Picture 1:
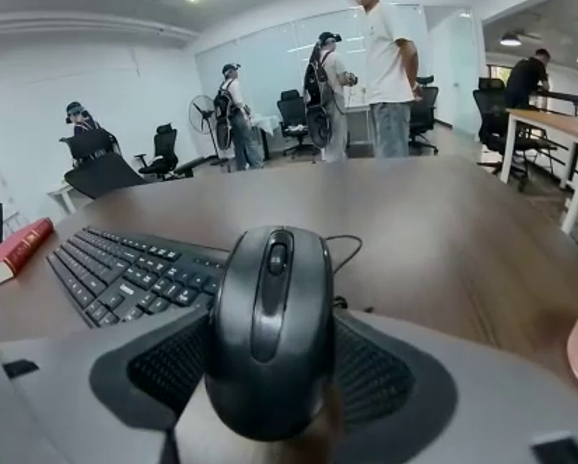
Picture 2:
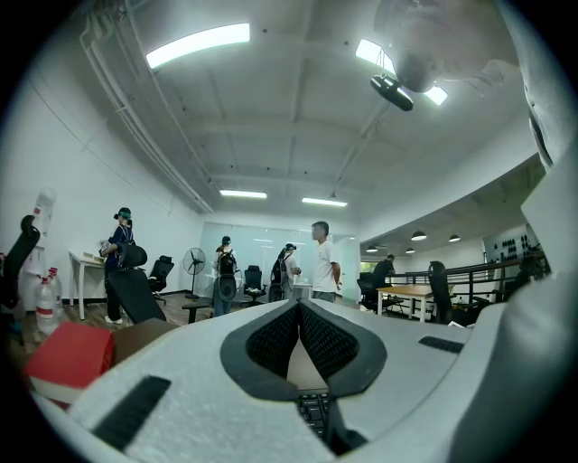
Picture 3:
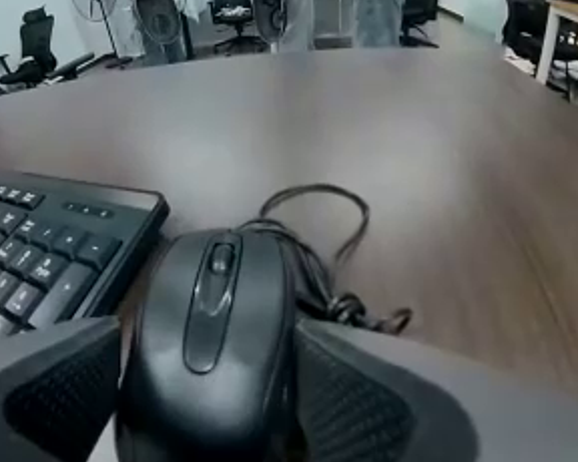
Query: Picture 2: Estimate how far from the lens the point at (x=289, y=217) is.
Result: ~453 centimeters
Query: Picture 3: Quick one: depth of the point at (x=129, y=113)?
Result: ~29 centimeters
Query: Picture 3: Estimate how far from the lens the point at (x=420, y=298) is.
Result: ~15 centimeters
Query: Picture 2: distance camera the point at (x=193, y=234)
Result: ~391 centimeters
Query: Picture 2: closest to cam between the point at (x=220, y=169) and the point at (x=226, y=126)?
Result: the point at (x=226, y=126)
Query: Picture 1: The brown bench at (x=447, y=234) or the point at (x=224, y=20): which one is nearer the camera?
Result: the brown bench at (x=447, y=234)
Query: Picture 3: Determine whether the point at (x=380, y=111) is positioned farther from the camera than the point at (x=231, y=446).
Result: yes
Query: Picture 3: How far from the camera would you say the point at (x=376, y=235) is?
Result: ~17 centimeters
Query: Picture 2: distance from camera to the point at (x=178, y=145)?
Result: ~243 centimeters
